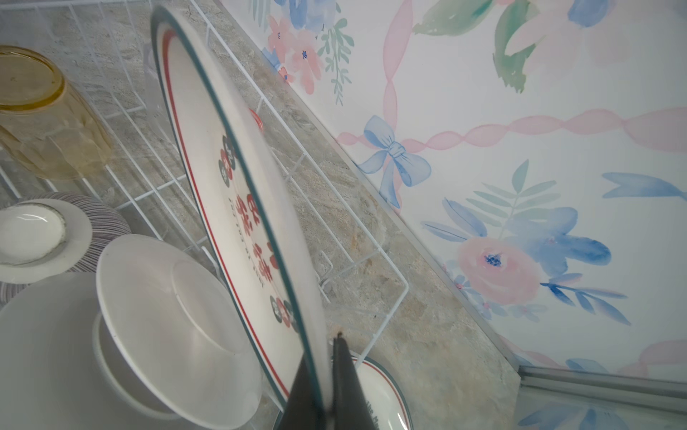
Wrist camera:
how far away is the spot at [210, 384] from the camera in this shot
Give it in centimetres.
16.7
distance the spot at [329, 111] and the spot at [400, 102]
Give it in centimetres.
15.0
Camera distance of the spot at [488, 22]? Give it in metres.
0.280
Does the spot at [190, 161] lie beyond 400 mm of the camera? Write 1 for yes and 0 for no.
0
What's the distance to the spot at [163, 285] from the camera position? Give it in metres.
0.184
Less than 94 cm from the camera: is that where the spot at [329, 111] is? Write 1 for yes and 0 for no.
1
